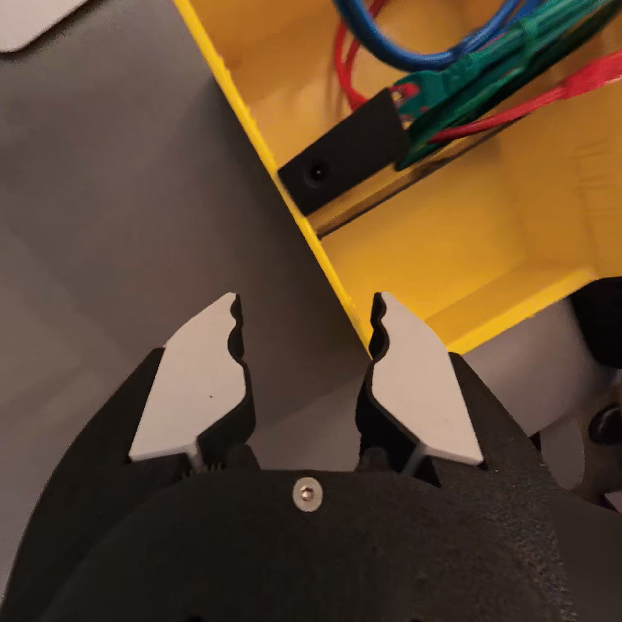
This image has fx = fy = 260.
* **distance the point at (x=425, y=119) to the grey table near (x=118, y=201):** 8.5 inches
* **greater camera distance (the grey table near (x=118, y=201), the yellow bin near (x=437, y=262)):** the yellow bin
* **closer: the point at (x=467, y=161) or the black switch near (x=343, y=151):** the black switch near (x=343, y=151)
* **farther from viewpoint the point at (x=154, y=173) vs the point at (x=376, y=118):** the point at (x=154, y=173)
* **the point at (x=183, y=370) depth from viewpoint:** 3.2 inches
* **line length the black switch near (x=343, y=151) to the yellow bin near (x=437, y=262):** 7.1 inches
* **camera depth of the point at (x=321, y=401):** 10.9 inches
